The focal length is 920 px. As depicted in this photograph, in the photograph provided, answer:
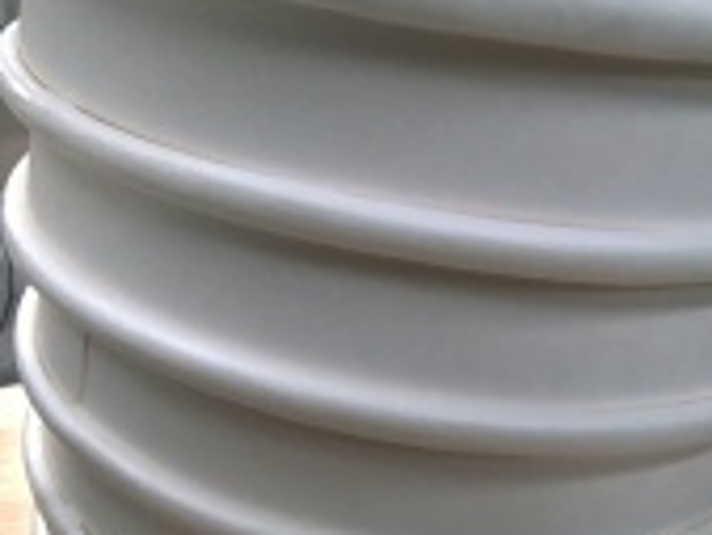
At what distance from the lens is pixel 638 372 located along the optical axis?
0.184 ft

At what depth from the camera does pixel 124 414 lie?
63 millimetres

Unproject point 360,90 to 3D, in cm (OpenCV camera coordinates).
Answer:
(0.0, -0.9, 4.9)

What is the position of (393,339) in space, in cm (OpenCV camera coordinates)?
(0.2, 0.4, 5.3)

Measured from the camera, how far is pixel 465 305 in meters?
0.052

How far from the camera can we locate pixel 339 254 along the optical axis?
52 millimetres

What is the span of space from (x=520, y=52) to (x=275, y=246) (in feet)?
0.055

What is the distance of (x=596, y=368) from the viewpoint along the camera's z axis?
5.5 centimetres

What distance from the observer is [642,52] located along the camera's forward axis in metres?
0.047

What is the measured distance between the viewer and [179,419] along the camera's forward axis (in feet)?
0.197

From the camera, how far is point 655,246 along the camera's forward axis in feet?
0.168

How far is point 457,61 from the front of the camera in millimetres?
48

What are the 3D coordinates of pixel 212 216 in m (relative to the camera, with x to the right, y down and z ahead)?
(-0.008, -0.003, 0.054)

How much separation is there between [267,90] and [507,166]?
0.044 feet
